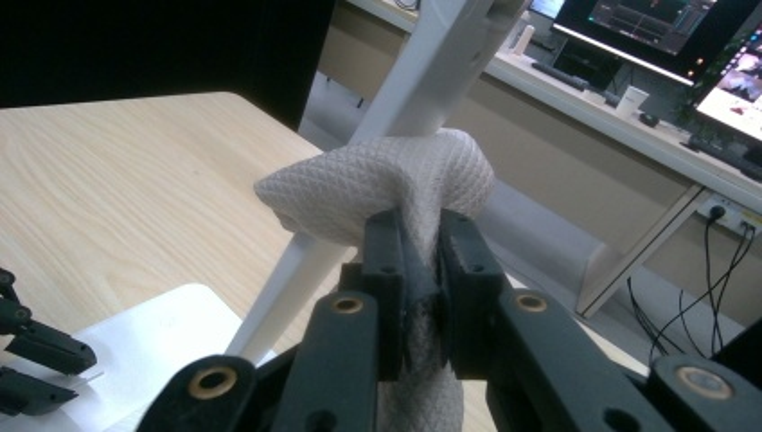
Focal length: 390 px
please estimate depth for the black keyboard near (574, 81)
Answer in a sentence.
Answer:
From where the picture was taken, the black keyboard near (574, 81) is about 162.3 cm away.
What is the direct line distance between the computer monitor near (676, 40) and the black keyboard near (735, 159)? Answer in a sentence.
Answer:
The Euclidean distance from the computer monitor near (676, 40) to the black keyboard near (735, 159) measures 51.0 cm.
